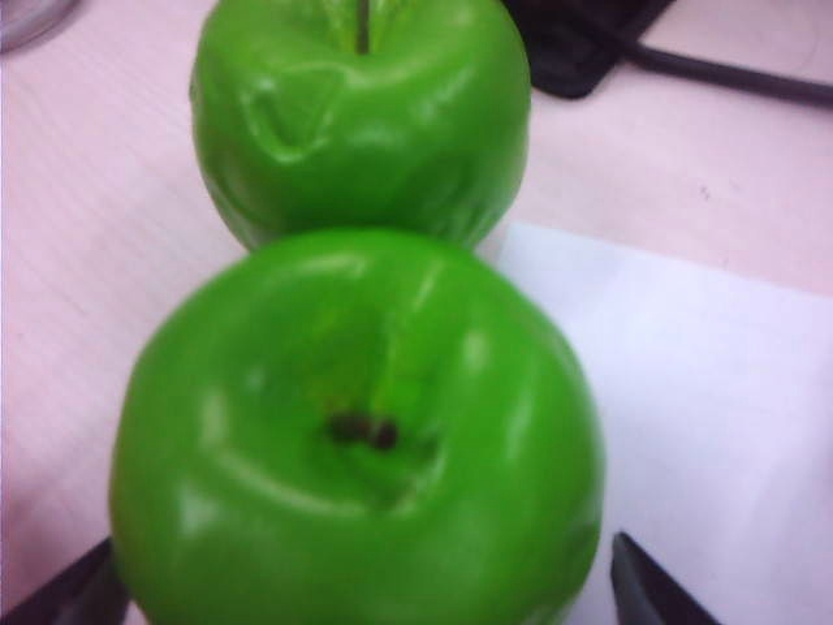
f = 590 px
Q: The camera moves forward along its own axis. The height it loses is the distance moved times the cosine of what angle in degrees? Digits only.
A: 28
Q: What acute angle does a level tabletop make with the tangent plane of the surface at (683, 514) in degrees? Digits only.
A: 0
